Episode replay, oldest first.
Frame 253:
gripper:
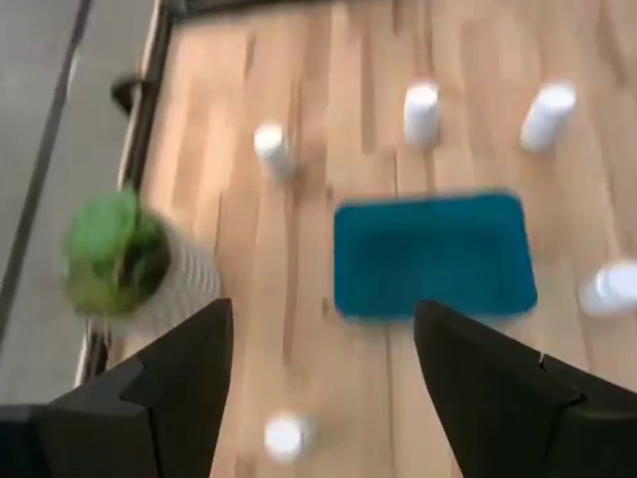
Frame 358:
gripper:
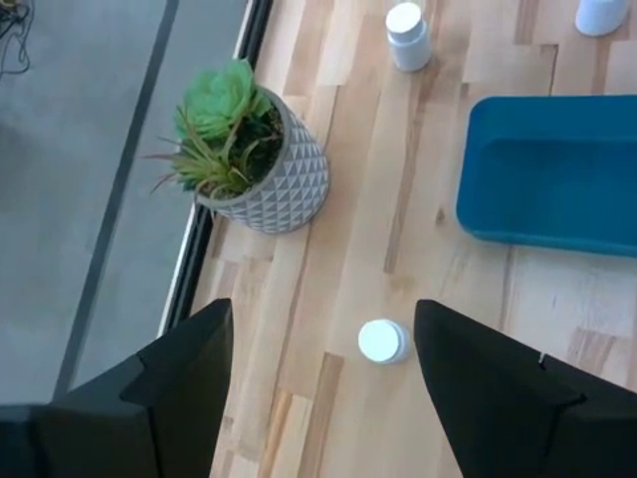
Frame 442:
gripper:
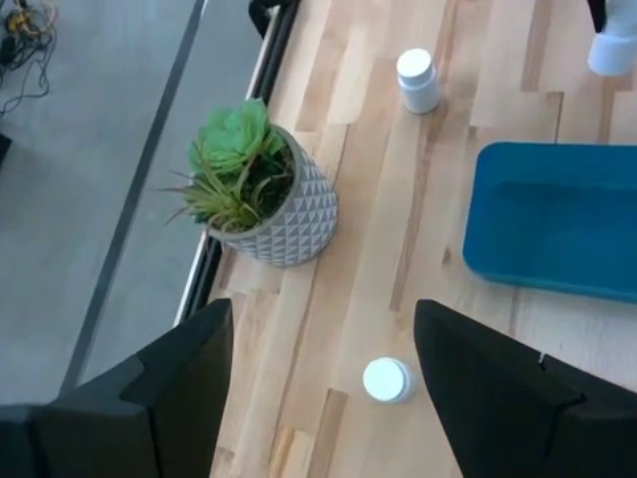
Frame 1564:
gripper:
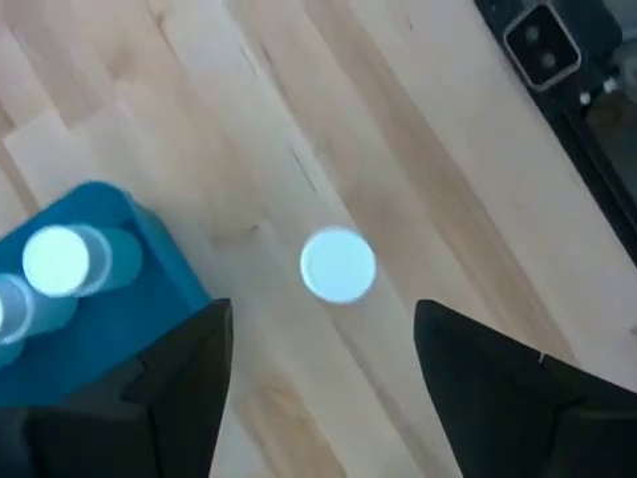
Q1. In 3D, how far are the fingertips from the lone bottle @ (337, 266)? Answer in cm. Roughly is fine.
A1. Roughly 11 cm.

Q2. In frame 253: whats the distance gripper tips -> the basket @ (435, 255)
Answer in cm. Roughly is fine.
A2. Roughly 41 cm.

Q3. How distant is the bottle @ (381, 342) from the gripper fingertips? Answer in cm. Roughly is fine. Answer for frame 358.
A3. Roughly 29 cm.

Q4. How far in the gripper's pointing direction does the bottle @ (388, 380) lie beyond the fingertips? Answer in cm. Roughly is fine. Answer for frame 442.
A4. Roughly 22 cm.

